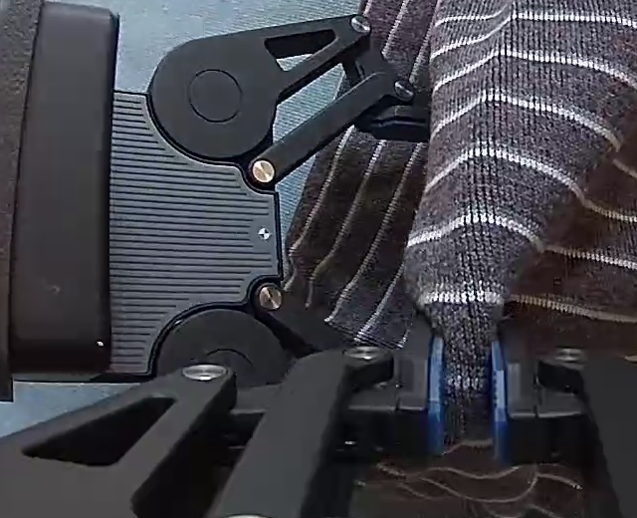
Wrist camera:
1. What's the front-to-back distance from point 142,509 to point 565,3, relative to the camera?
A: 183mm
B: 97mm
B
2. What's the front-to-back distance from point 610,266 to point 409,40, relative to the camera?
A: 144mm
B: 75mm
B
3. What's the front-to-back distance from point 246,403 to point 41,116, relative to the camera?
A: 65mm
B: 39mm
A
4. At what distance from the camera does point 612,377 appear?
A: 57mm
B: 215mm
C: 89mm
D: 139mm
C
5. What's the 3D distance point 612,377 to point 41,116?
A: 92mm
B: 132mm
B
